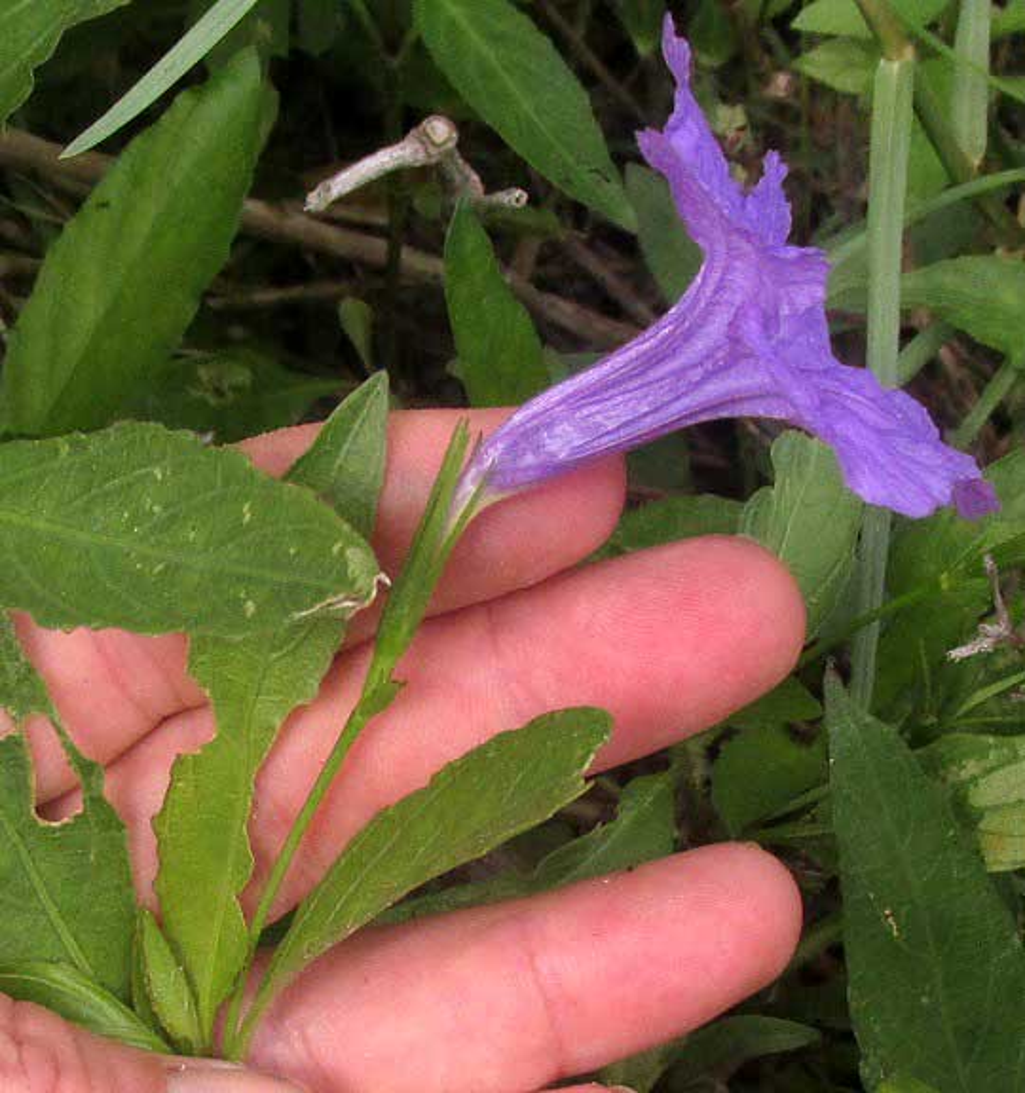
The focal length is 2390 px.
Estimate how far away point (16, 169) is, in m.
0.306
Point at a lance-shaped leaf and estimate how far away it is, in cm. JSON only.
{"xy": [251, 727], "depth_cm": 23.4}
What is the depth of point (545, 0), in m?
0.321
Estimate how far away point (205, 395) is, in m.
0.281
